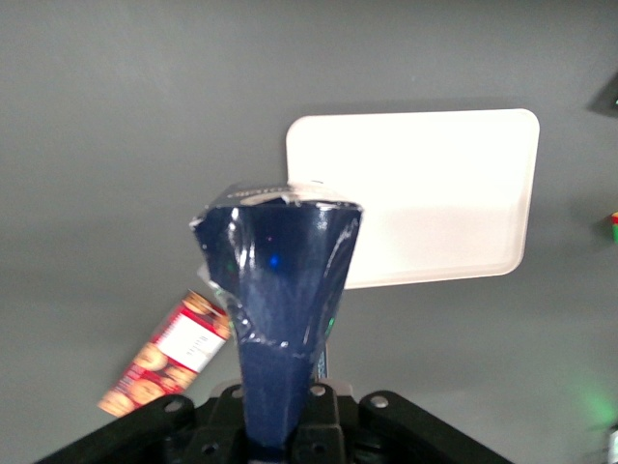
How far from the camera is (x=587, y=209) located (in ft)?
1.801

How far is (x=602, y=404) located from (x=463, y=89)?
60.1 centimetres

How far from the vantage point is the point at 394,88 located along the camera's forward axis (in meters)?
0.462

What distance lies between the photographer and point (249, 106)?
17.50 inches

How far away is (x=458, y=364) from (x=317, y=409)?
1.842ft

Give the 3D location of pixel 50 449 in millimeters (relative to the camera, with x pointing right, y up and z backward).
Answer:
(-377, -307, -540)

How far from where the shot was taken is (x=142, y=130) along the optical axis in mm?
436

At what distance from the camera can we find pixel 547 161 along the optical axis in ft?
1.705

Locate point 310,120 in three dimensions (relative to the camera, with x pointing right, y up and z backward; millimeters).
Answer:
(-2, 143, -458)

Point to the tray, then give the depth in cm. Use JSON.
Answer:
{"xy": [435, 193], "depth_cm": 51.2}

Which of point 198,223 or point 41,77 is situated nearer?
point 198,223

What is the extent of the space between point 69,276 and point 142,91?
0.252m

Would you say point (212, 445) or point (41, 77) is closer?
point (212, 445)

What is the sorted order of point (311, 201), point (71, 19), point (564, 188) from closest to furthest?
point (311, 201)
point (71, 19)
point (564, 188)

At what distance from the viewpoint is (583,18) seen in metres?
0.471

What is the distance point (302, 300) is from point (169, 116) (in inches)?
16.40

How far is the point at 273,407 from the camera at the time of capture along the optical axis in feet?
0.295

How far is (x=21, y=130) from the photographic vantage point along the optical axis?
419 mm
